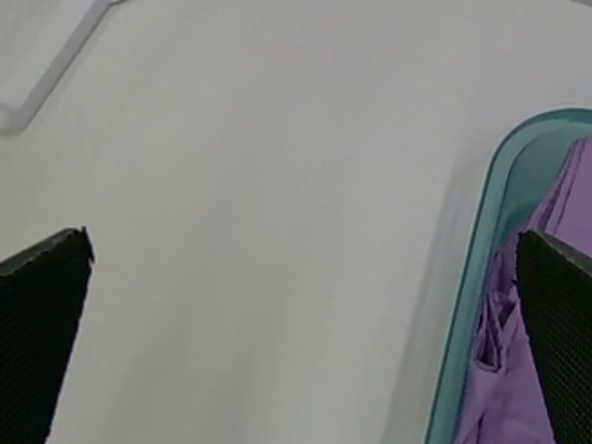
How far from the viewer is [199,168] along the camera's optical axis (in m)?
0.559

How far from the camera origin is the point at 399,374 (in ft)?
1.628

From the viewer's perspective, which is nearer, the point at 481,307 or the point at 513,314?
the point at 481,307

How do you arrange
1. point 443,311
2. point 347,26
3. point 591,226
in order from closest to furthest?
point 591,226
point 443,311
point 347,26

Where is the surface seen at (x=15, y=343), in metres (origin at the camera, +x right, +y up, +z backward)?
(-0.046, -0.020, -0.119)

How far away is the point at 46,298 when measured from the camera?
5.16 inches

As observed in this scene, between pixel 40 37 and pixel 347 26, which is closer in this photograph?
pixel 40 37

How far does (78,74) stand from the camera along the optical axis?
1.948 ft

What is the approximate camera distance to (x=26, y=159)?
0.556m

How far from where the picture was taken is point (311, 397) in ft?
1.599

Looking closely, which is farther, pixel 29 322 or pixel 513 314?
pixel 513 314

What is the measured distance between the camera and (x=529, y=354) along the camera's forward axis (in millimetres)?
467

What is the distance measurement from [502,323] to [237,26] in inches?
13.45

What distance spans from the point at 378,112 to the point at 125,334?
0.267m

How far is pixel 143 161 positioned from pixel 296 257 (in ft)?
0.474

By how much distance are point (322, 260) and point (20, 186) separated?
23.7cm

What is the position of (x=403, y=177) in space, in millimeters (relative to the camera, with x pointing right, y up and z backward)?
(86, 36, -564)

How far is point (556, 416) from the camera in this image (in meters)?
0.128

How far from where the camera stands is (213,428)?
47.6 cm

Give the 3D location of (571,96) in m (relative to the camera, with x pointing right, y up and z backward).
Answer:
(0.243, 0.110, -0.608)

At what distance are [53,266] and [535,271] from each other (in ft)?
0.301

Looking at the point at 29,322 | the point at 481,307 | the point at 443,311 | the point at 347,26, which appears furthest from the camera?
the point at 347,26

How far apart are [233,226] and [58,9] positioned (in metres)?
0.251
